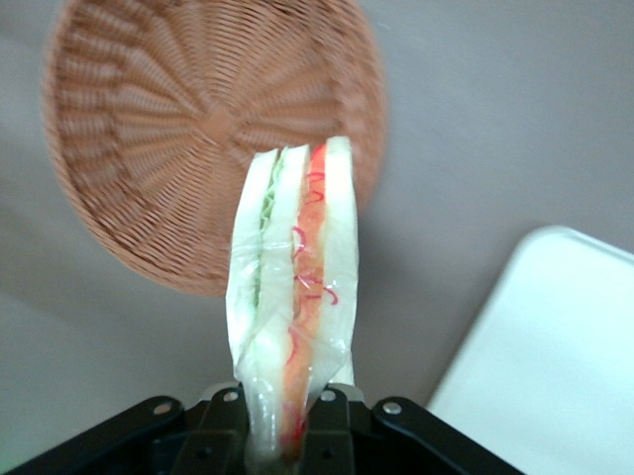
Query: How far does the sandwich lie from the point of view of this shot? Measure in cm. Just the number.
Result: 14.1
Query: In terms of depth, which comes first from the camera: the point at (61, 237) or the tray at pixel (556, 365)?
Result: tray at pixel (556, 365)
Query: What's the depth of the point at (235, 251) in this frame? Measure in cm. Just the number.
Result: 15.4
